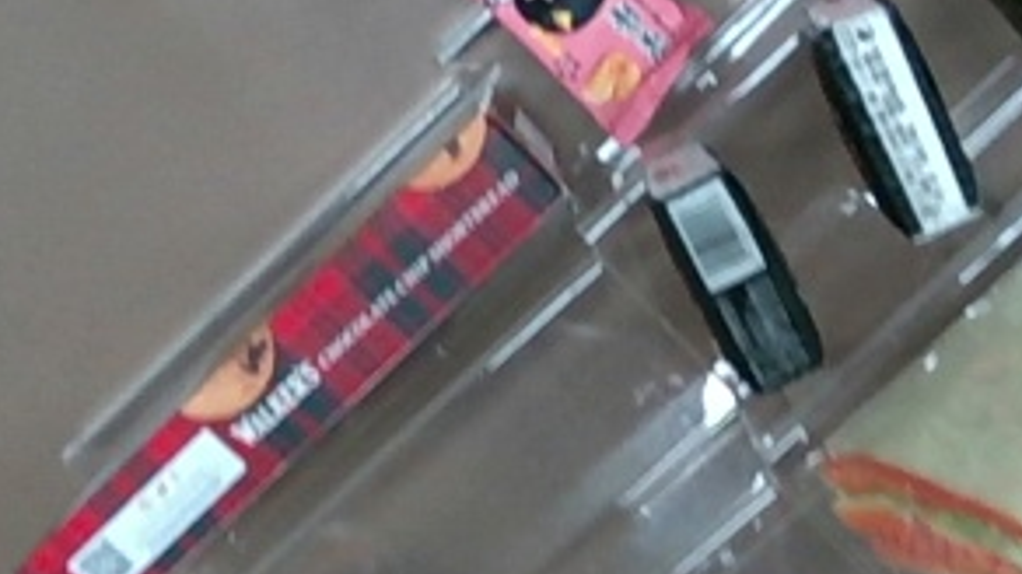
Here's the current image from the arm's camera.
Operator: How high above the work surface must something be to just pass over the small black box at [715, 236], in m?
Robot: 0.146 m
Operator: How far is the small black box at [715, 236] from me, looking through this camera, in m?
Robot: 0.417 m
